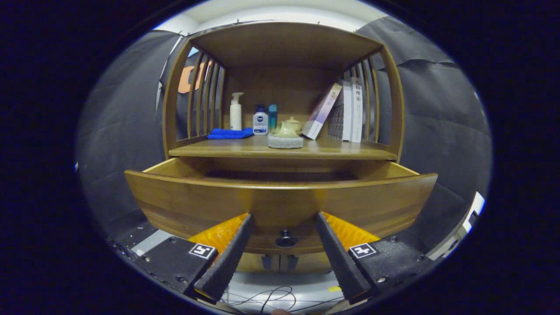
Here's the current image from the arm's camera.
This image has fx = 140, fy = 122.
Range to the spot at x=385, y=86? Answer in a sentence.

The spot at x=385, y=86 is at a depth of 68.7 cm.

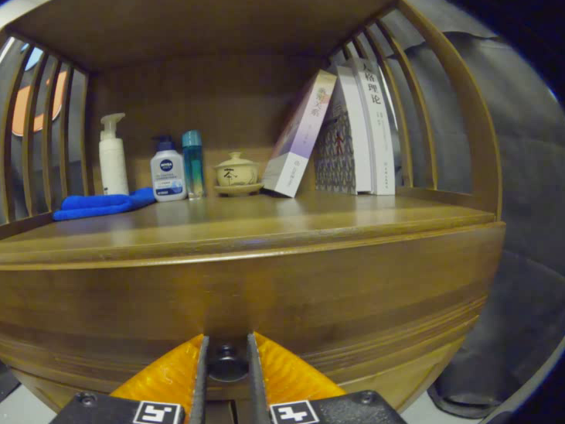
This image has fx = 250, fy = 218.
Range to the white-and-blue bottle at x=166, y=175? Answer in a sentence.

The white-and-blue bottle at x=166, y=175 is at a depth of 40.4 cm.

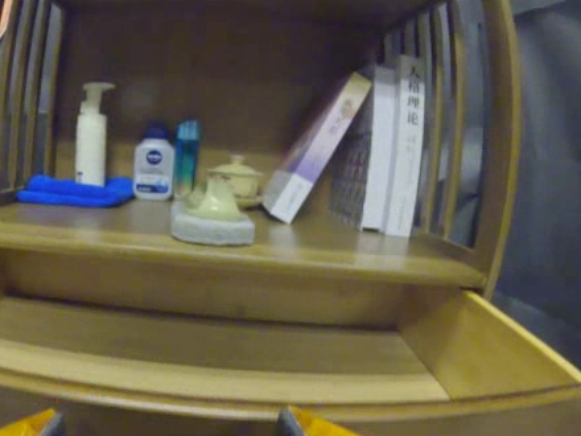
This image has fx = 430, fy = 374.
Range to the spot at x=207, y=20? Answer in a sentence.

The spot at x=207, y=20 is at a depth of 63.0 cm.

